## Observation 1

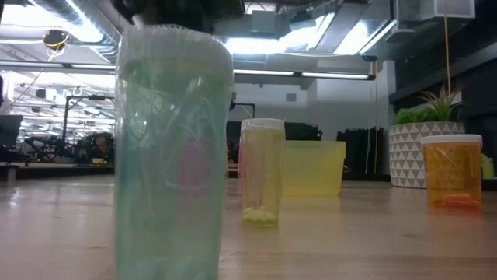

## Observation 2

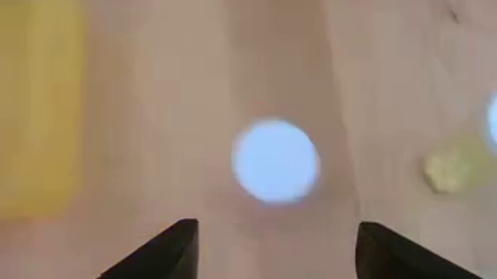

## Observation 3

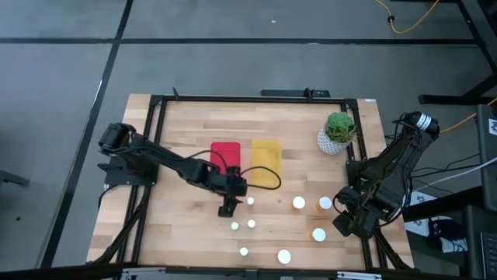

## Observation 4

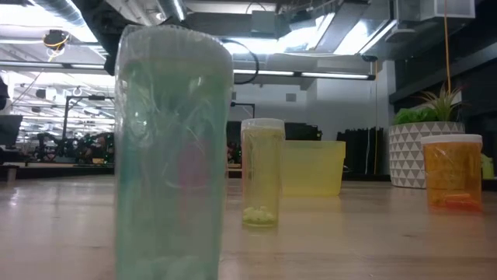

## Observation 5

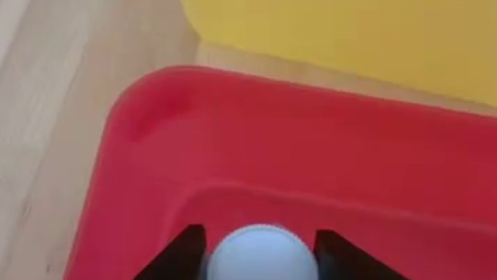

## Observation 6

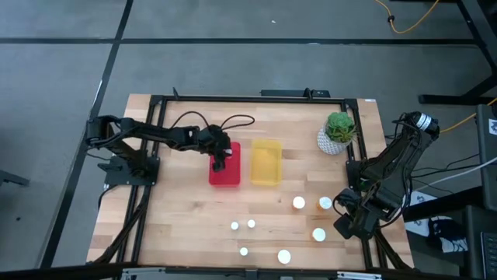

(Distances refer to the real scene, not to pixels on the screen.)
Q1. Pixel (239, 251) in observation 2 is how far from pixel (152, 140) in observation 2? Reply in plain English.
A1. Close to 6.3 cm.

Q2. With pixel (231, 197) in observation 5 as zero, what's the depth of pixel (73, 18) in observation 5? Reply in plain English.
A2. By about 3.2 cm.

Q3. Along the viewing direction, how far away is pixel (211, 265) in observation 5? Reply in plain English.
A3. It's about 9.4 cm away.

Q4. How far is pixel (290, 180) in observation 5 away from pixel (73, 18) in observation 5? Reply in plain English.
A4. I'd say 12.1 cm.

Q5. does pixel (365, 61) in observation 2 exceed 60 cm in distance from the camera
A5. nope

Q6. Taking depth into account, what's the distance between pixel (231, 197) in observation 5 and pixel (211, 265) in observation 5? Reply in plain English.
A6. ~7.4 cm

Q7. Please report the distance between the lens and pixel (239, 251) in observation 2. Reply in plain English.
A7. It's 20.1 cm away.

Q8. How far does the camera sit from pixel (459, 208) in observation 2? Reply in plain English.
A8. Its depth is about 21.3 cm.

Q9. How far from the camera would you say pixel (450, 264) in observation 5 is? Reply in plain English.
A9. 16.3 cm, roughly.

